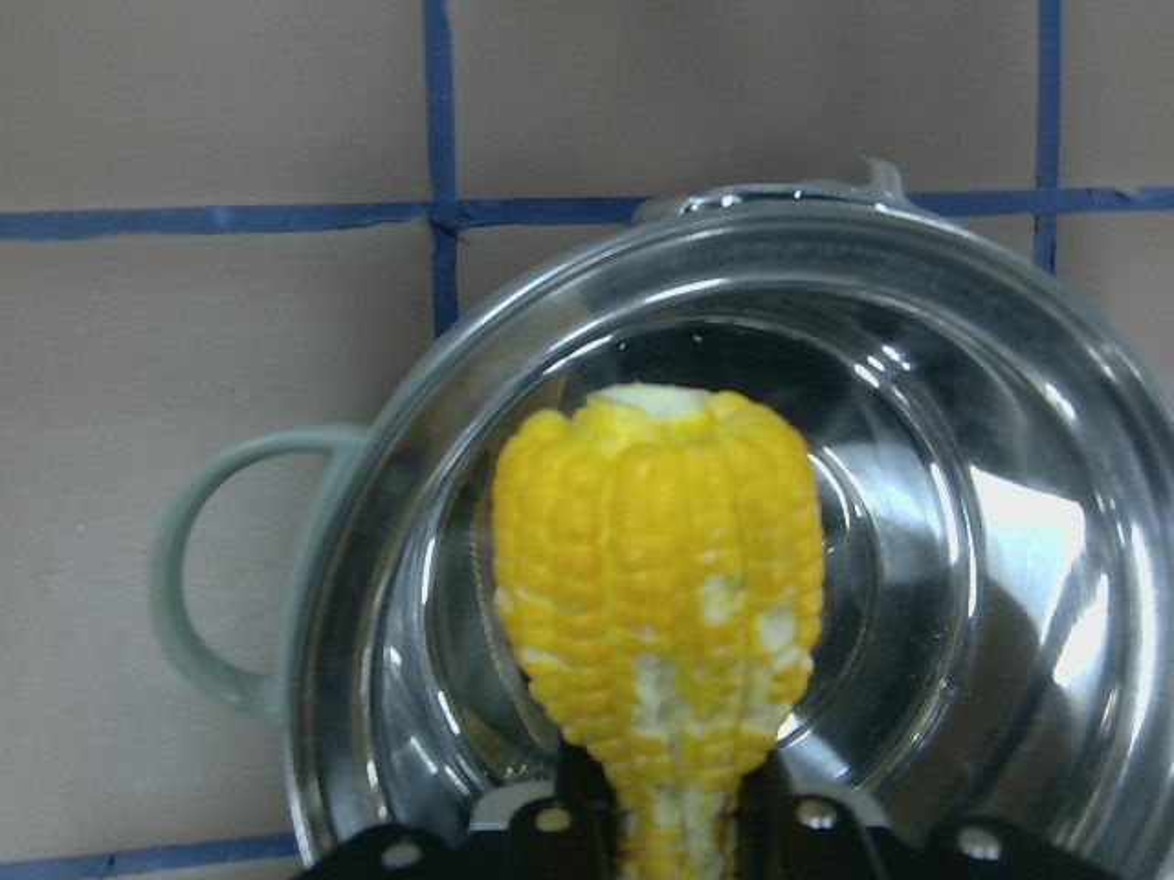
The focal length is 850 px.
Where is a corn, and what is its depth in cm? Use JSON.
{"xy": [657, 539], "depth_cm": 12.1}
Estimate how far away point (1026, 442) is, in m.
0.25
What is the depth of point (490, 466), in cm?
22.3
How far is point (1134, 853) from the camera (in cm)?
23.1
